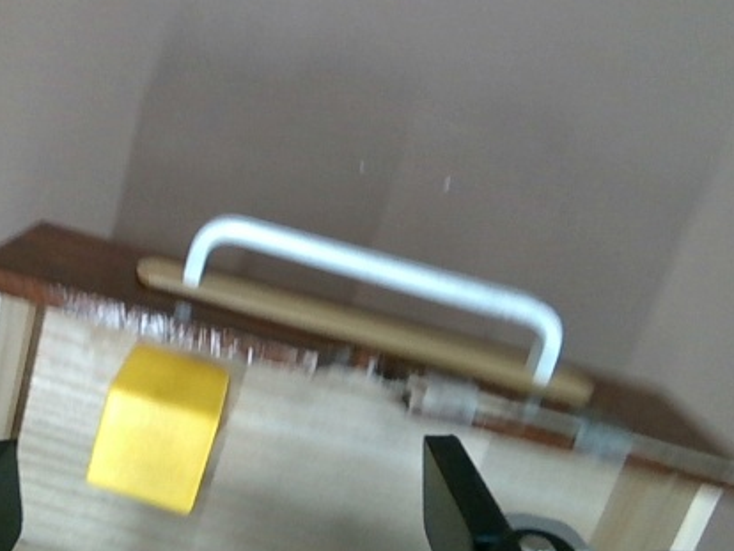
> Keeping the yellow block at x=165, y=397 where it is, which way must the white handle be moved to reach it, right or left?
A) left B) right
A
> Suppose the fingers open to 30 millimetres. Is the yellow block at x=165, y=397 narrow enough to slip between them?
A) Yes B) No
B
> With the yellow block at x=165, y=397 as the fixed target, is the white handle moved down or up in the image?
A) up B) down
B
